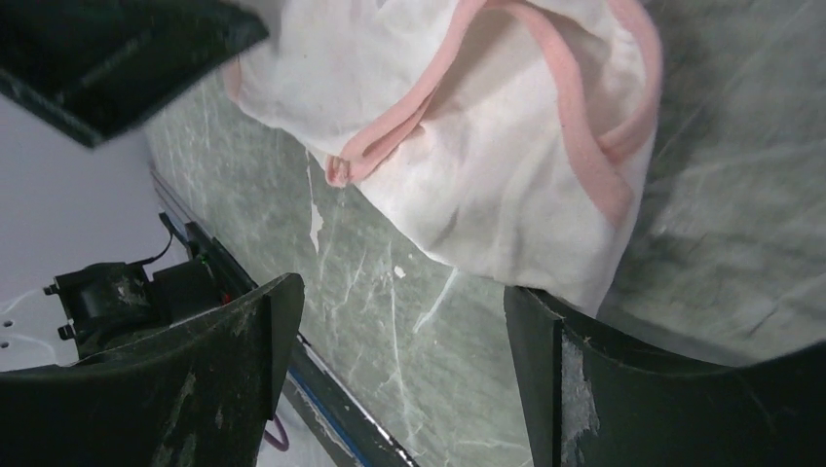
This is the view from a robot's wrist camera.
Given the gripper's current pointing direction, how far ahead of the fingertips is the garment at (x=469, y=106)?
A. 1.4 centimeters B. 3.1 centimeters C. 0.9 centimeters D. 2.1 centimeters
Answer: B
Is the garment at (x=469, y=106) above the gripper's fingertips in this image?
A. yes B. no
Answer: A
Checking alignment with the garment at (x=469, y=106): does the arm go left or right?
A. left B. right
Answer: B
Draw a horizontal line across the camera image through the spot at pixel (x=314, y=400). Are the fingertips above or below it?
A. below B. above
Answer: B
